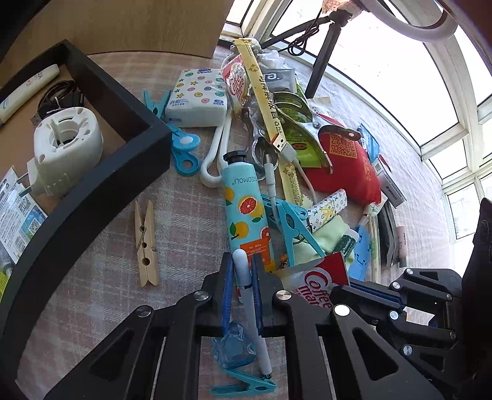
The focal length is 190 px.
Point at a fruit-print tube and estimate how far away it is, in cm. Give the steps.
Position in the image: (246, 203)
Edges: (226, 216), (264, 209)
Size in the image = sqrt((264 - 226)^2 + (216 - 209)^2) = 39 px
True size ≈ 2.8 cm
Depth = focal length * true size / size in the image = 190 * 2.8 / 39 = 13.6 cm
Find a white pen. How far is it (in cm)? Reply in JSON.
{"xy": [247, 295], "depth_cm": 11.6}
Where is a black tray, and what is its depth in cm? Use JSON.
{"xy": [92, 197], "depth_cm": 7.9}
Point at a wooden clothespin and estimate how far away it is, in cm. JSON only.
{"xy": [146, 243], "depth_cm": 11.2}
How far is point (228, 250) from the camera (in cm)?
14.2
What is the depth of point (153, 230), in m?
0.122
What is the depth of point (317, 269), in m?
0.115
